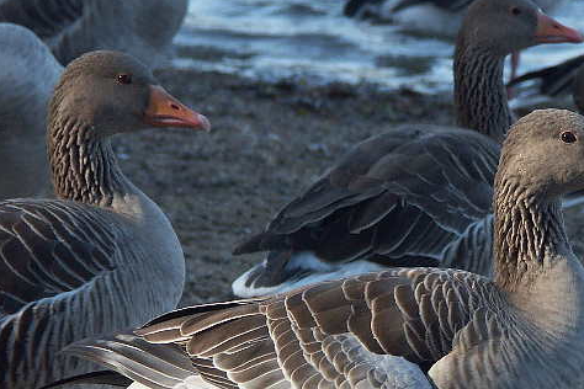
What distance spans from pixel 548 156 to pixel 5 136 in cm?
655

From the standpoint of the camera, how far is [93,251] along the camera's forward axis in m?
10.3

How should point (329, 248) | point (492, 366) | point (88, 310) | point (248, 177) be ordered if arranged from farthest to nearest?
point (248, 177)
point (329, 248)
point (88, 310)
point (492, 366)

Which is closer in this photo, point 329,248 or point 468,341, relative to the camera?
point 468,341

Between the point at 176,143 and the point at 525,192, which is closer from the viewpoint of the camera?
the point at 525,192

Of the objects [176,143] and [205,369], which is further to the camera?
[176,143]

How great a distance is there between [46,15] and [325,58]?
7633 mm

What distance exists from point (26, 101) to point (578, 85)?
3.52 m

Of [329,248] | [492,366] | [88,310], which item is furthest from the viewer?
[329,248]

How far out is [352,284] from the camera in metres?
9.04

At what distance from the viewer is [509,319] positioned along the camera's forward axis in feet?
28.7

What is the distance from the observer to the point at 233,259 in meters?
16.6

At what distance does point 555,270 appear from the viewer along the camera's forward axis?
9.17 m

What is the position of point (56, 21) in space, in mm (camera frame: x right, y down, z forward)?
(-1776, -1303, 21173)

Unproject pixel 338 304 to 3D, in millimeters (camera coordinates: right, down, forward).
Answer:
(146, 349, 8885)

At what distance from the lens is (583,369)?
8713 millimetres

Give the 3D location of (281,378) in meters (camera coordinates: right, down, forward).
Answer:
(-0.03, 0.56, 8.59)

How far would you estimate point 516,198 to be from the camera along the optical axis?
9.52 meters

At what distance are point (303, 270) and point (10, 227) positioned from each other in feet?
7.95

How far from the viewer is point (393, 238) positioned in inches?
496

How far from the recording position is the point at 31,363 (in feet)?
32.4

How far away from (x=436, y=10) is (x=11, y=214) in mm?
20155

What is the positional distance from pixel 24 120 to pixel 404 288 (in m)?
6.82
